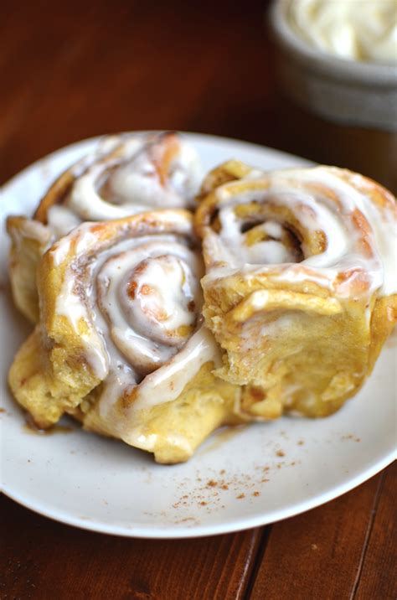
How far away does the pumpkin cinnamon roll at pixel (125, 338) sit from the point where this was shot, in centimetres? Roughly 43.2 centimetres.
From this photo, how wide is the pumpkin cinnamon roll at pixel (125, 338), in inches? Roughly 2.8 inches.
